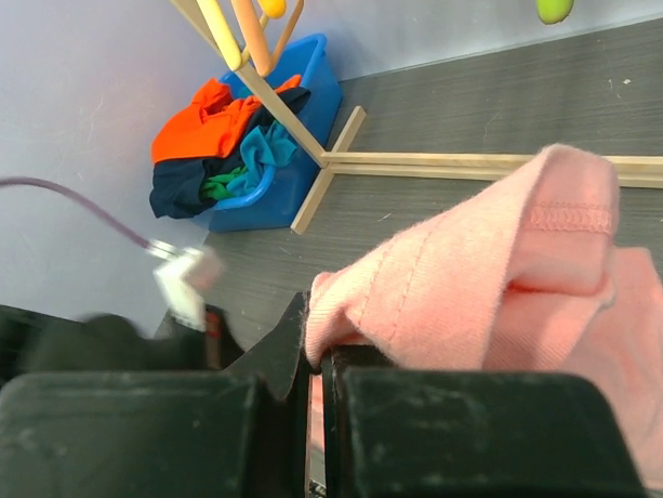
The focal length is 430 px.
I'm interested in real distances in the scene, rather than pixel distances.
Operator: how far apart pixel (x=301, y=226) and pixel (x=261, y=171)
Robot: 12.4 centimetres.
Operator: For pixel (x=542, y=251) and pixel (x=569, y=83), whose distance to the camera is larger?
Robot: Pixel (x=569, y=83).
Operator: Estimate how far from the lens pixel (x=319, y=109) is.
Robot: 79.9 centimetres.
Operator: Does pixel (x=319, y=206) lie beyond 100 centimetres of the camera? (yes/no)
Robot: No.
